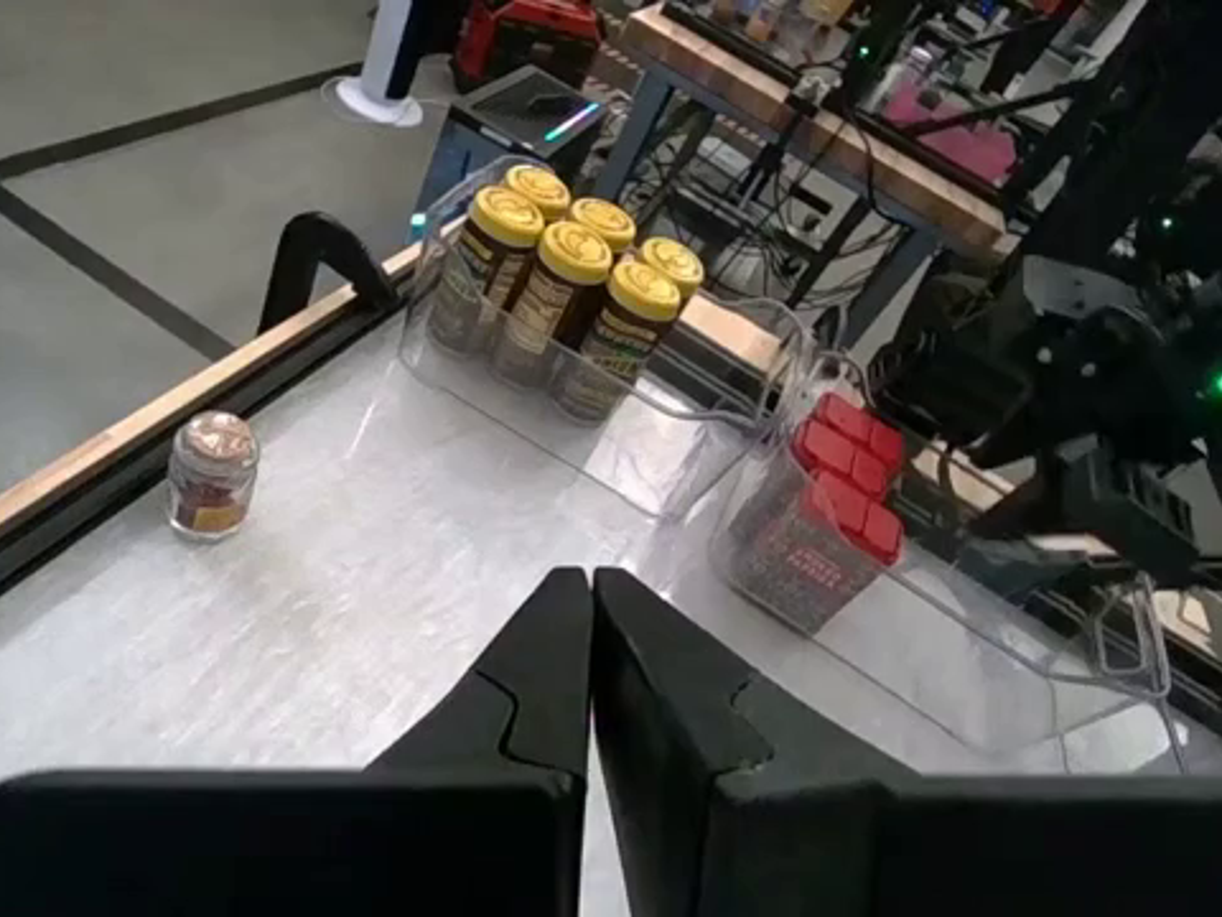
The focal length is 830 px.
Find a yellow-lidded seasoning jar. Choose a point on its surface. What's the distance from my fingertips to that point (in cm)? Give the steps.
Where the fingertips would meet: pixel (596, 609), depth: about 11.0 cm
Yellow-lidded seasoning jar: pixel (574, 253), depth: about 52.8 cm
Ahead = object depth - fingertip depth = 52.8 - 11.0 = 41.8 cm
Right of the fingertips: about 2.5 cm
Down from the fingertips: about -15.4 cm
Straight-line distance = sqrt(ahead^2 + right^2 + down^2) = sqrt(41.8^2 + 2.5^2 + (-15.4)^2) = 44.6 cm
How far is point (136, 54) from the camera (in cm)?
249.1
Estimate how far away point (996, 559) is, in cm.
63.3
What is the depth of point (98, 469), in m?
0.407
